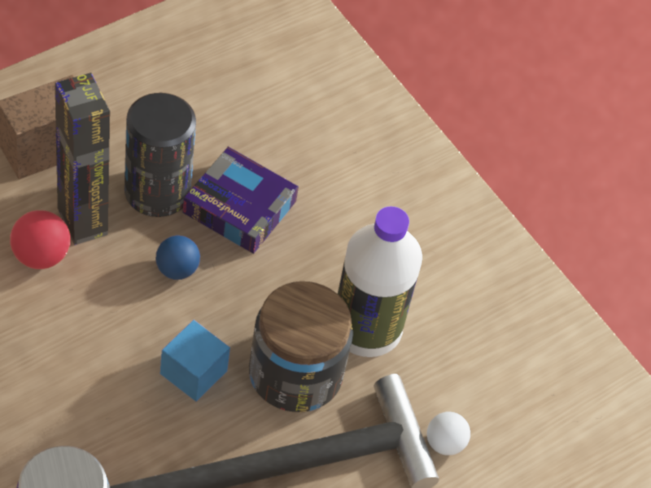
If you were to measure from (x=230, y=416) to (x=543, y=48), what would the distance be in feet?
4.584

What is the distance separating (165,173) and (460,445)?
1.252 feet

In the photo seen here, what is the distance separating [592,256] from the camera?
2704mm

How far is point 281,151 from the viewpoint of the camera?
1.869m

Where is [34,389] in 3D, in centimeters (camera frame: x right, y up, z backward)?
(-26.9, -13.5, -168.1)

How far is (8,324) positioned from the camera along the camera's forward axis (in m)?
1.717

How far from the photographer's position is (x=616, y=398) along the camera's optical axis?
5.721 ft

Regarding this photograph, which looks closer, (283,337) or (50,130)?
(283,337)

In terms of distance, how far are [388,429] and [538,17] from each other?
1.433m

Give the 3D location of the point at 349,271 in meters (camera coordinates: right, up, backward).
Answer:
(0.022, -0.025, -1.654)

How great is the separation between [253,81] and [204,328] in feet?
1.123

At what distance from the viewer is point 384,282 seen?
1.637 meters

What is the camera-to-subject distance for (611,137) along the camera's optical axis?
2837mm

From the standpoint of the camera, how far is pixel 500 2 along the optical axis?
297.4 centimetres

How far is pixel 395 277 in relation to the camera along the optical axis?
1637 mm
